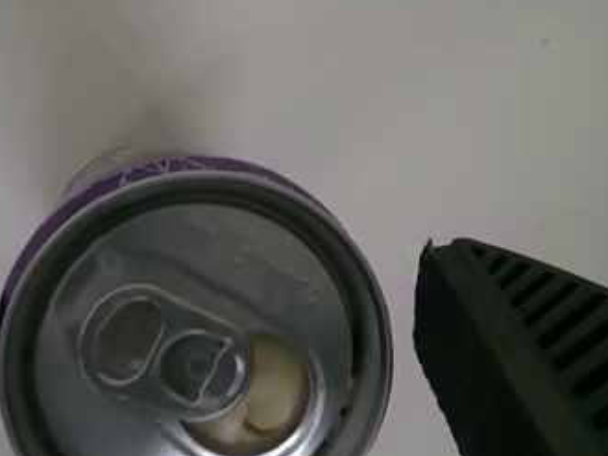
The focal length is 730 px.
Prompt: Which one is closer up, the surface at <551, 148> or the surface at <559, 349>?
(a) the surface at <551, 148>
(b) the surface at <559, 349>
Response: b

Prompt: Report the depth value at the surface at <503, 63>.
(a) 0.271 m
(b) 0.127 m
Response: a

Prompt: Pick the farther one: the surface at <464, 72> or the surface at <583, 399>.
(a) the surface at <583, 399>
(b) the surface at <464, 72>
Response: b

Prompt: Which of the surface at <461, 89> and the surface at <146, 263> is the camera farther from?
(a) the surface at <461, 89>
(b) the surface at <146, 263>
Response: a

